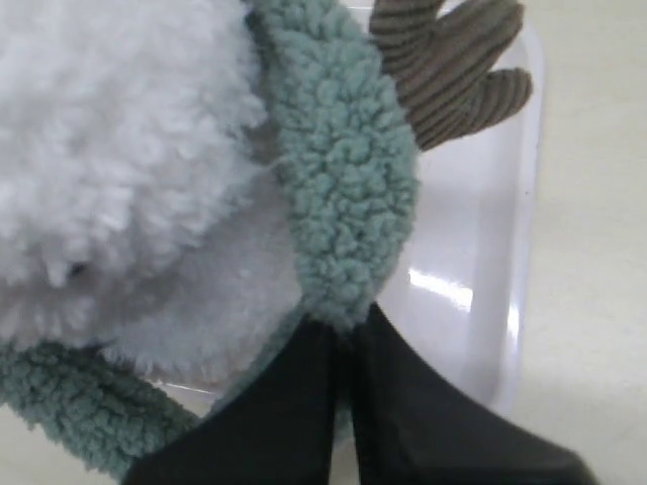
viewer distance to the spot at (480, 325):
0.210 m
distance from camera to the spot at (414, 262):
0.219 m
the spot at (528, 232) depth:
0.215 m
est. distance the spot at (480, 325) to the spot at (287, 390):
0.152 m
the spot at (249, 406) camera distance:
0.072 m
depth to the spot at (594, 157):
0.217 m
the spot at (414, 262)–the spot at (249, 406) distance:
0.156 m
